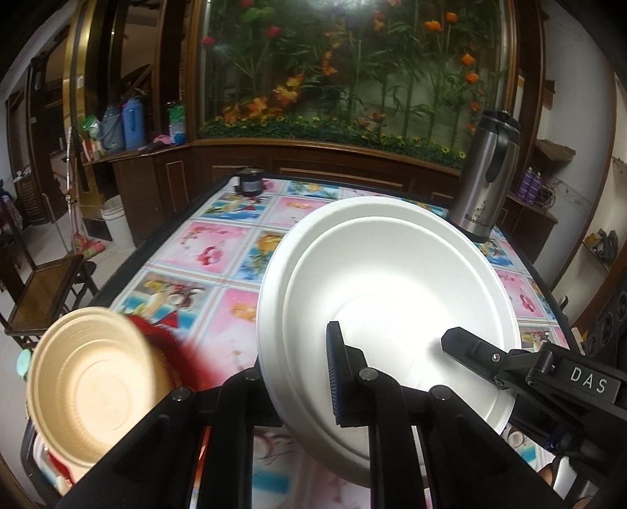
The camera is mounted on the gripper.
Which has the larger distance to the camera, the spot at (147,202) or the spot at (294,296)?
the spot at (147,202)
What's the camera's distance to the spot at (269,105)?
1010mm
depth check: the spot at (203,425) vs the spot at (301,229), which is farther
the spot at (301,229)
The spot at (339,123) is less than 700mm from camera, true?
no
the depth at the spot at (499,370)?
81mm
